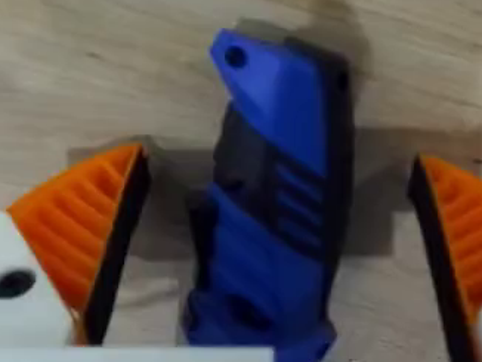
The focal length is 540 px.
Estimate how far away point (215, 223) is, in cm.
17.9
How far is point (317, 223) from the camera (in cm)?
17.6
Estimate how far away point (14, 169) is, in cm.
20.5
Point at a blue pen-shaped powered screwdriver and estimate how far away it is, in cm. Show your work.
Position in the image: (275, 212)
Edge pixels: (198, 217), (345, 233)
Apparent size = √((345 - 198)² + (233 - 217)²) = 148 px
Physical size ≈ 5.0 cm
Distance from the camera = focal length × physical size / apparent size = 540 × 5.0 / 148 = 18.2 cm
